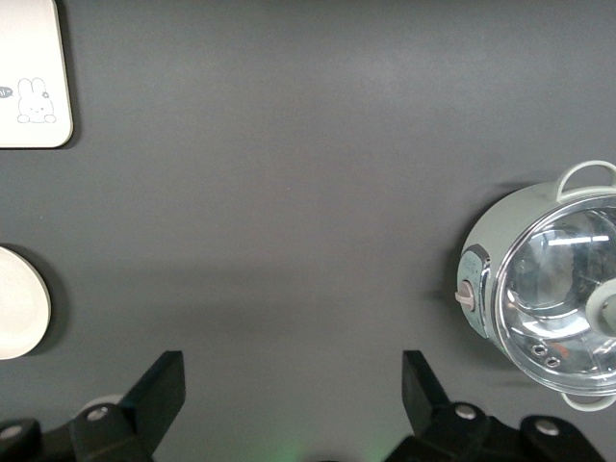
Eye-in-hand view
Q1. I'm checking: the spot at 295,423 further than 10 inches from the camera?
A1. Yes

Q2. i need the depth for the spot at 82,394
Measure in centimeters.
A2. 64.6 centimeters

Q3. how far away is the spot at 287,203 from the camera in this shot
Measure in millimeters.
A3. 556 millimeters

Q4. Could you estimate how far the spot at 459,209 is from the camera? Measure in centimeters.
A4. 54.3 centimeters

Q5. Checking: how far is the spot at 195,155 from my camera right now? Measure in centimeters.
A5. 54.9 centimeters

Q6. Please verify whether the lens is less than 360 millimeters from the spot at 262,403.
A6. No

